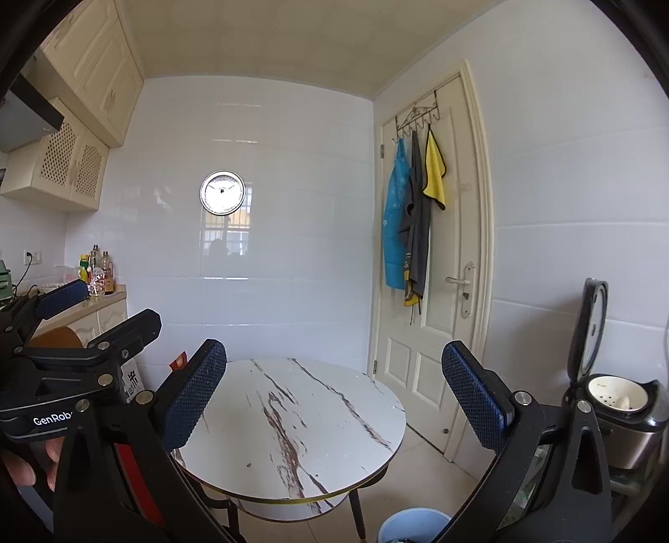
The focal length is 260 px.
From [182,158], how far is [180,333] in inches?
44.89

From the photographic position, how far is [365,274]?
6.236ft

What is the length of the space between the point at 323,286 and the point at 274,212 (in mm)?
602

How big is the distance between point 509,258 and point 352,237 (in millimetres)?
1168

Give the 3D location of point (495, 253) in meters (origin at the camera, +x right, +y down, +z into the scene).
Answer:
(0.675, -0.064, 0.917)

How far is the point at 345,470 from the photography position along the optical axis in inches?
12.82

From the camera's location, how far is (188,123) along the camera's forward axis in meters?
1.373

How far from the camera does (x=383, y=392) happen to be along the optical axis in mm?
601

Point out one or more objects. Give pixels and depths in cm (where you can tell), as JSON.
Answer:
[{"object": "bin", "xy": [412, 524]}, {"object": "rice cooker", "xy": [623, 414]}, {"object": "door", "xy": [435, 267], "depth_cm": 129.0}]

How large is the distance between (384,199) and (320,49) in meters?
1.225

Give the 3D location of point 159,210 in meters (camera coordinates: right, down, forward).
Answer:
(-1.099, -0.374, 1.343)

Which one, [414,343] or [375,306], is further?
[375,306]

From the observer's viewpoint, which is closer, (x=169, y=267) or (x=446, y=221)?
(x=446, y=221)

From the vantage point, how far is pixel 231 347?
154.5 centimetres

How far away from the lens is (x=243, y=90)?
59.30 inches

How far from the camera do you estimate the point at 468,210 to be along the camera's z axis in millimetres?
1054

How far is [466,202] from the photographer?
1071 mm

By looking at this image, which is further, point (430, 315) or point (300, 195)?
point (300, 195)
